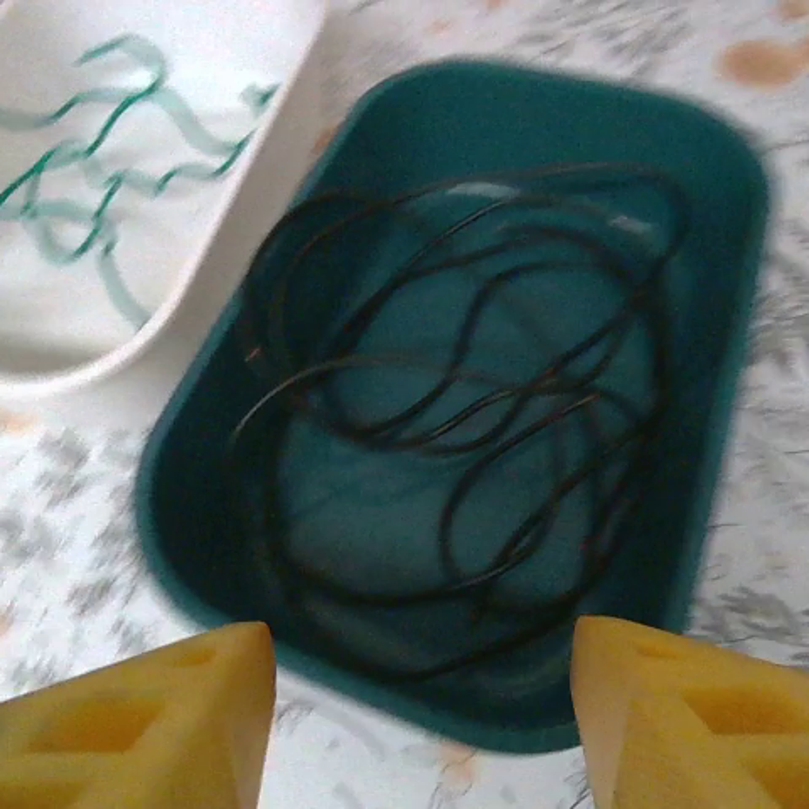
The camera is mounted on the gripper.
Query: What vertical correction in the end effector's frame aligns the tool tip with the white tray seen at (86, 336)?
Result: down 27 mm
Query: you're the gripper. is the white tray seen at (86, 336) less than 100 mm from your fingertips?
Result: no
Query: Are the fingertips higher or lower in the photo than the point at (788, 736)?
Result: higher
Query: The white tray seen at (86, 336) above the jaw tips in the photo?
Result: yes
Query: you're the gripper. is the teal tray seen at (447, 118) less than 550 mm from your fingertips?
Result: yes
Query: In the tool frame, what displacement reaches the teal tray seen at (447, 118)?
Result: right 14 mm / up 63 mm / forward 243 mm
